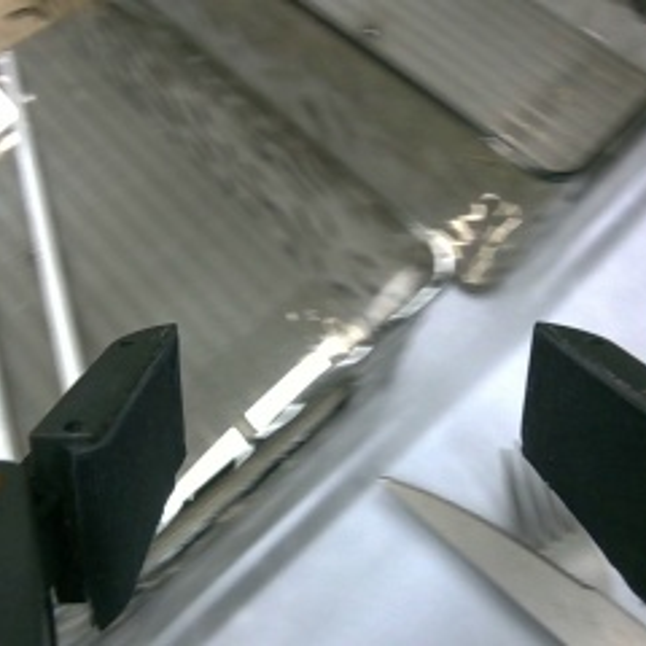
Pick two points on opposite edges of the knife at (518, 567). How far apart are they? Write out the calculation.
Real size ~ 1.5 cm
Edge pixels: (504, 591), (529, 551)
Size in the image = sqrt((529 - 504)**2 + (591 - 551)**2) = 47 px
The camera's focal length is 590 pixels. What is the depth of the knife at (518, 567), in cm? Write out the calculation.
Distance from the camera = focal length * real size / size in the image = 590 * 1.5 / 47 = 18.8 cm
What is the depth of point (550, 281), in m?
0.230
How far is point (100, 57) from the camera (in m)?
0.272
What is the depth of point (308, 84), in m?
0.209
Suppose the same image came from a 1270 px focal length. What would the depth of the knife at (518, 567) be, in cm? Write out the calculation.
Distance from the camera = focal length * real size / size in the image = 1270 * 1.5 / 47 = 40.5 cm
